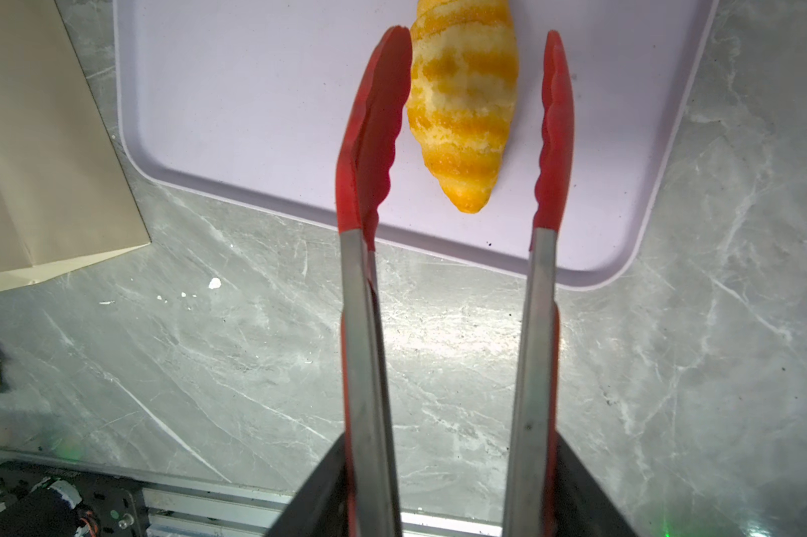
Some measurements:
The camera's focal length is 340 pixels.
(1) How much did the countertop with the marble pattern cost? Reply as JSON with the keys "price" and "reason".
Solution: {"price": null, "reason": "The photo can't show what the countertop cost."}
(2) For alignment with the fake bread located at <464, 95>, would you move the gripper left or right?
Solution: right
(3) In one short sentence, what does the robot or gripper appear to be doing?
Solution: It seems to be picking up or putting down a bread-like item on a tray.
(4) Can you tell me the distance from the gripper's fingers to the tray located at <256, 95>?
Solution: 0.255 metres
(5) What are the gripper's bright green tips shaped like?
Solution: The tips are red, not green; they're long and tapered with wavy inner edges.
